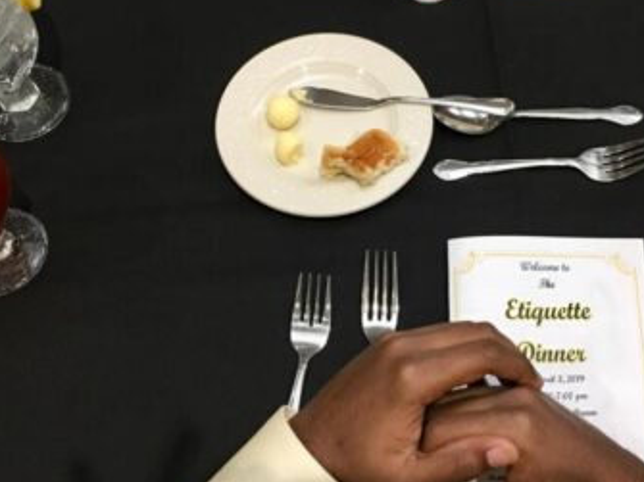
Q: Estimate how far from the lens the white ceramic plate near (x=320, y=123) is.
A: 93.1 centimetres
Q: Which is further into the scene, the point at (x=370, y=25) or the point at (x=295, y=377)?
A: The point at (x=370, y=25)
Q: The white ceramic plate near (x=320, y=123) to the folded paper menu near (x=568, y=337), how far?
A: 25.1 centimetres
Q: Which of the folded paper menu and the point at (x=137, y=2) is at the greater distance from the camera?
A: The point at (x=137, y=2)
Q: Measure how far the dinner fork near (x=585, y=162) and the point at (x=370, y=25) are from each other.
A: 20.8 centimetres
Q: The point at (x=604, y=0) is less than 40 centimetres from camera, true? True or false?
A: False
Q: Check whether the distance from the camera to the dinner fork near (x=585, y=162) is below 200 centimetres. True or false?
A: True
